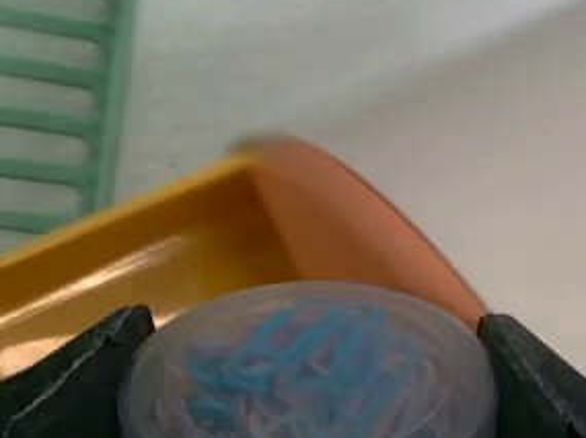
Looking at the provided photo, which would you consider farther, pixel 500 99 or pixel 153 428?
pixel 500 99

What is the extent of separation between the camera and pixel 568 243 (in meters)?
0.16

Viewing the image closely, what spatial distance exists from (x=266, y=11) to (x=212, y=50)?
0.04 metres

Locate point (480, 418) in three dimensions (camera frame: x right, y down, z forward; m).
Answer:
(0.027, 0.029, 0.114)

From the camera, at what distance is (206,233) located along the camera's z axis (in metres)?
0.24

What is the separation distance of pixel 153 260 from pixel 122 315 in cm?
9.4

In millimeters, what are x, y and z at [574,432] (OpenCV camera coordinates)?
(31, 24, 87)

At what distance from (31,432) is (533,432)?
62 millimetres

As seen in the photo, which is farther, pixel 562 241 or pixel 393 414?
pixel 562 241

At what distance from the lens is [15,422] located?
94 mm

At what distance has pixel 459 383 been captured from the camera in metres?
0.12

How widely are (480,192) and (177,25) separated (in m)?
0.27

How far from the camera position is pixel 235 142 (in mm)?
400

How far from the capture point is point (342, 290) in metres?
0.14

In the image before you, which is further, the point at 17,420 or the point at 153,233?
the point at 153,233

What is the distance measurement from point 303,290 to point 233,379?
0.03m

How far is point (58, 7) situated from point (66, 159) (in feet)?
0.24

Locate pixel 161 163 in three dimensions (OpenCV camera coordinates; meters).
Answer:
(-0.062, -0.026, 0.391)

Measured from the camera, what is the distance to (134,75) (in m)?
0.40

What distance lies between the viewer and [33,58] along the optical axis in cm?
38.3

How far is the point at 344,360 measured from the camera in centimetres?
12.1

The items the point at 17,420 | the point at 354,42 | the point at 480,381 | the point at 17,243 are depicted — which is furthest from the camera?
the point at 354,42

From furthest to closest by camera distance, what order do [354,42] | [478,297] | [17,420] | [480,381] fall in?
[354,42] → [478,297] → [480,381] → [17,420]
